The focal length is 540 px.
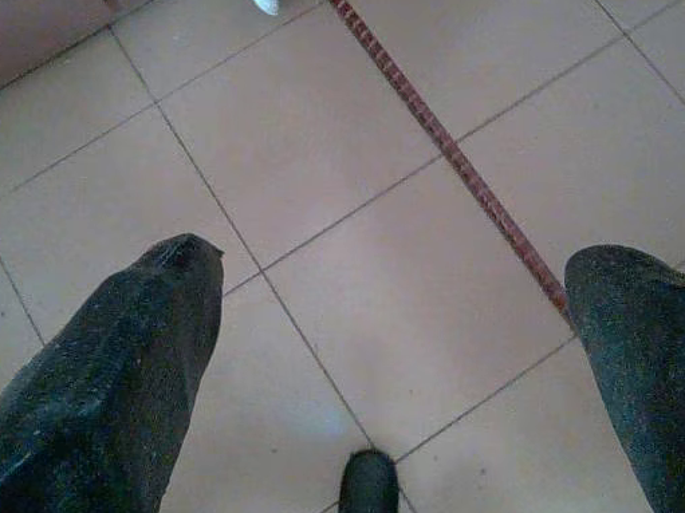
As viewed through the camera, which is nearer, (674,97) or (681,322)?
(681,322)

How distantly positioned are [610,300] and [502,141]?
693mm

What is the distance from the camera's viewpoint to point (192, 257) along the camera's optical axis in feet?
0.282

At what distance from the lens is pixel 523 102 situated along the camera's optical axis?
74.2 cm

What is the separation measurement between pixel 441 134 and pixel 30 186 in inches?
23.58

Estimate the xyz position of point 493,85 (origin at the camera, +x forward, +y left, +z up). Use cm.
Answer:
(74.8, -21.5, 24.6)

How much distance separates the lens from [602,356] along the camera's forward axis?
0.089 metres

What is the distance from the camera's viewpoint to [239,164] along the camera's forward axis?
0.753 meters

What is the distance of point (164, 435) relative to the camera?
7.6 centimetres

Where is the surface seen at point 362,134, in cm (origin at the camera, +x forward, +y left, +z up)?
(74.8, -2.8, 17.4)

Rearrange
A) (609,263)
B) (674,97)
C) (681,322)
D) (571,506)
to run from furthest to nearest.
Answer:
(674,97) → (571,506) → (609,263) → (681,322)

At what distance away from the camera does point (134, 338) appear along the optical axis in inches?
2.66

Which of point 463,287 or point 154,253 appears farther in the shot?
point 463,287

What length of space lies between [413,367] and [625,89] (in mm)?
493

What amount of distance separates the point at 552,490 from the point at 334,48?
2.170ft

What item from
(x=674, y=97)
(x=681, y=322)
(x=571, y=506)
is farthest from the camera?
(x=674, y=97)

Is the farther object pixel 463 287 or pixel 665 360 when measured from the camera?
pixel 463 287

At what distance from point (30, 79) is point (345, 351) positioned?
62.6 centimetres

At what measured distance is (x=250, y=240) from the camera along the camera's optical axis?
2.414 ft

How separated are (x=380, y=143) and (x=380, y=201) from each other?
8.4 cm

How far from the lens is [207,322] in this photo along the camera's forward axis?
0.095 m

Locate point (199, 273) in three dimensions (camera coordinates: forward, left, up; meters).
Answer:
(0.086, 0.023, -0.003)

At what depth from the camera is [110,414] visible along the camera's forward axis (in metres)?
0.062
